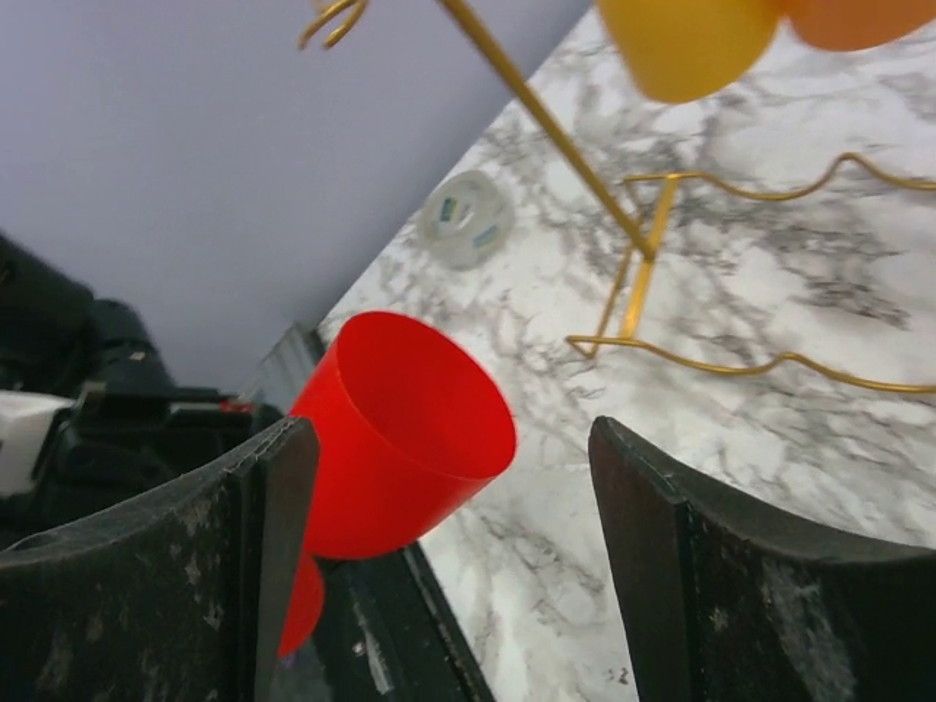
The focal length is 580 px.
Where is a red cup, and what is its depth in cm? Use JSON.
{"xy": [411, 417], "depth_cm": 25.1}
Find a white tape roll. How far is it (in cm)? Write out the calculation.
Position in the image: (465, 218)
Edges: (433, 253), (497, 189)
Apparent span = √((497 − 433)² + (253 − 189)²) = 91 px
True span ≈ 10.0 cm
Distance from the camera = focal length × true span ÷ apparent span = 580 × 10.0 ÷ 91 = 63.7 cm
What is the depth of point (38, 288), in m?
0.332
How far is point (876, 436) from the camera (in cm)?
34.2
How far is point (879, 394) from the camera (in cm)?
35.0
